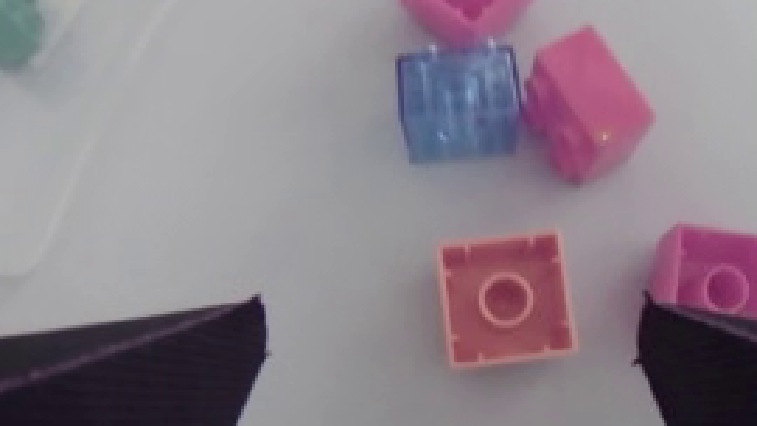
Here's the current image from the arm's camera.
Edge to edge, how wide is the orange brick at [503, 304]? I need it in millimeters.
Approx. 31 millimeters
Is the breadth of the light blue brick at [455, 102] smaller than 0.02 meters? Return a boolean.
False
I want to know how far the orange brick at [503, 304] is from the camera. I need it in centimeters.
Approx. 16 centimeters
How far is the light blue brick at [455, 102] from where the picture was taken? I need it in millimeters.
Approx. 162 millimeters
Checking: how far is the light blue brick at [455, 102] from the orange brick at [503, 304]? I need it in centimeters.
Approx. 5 centimeters
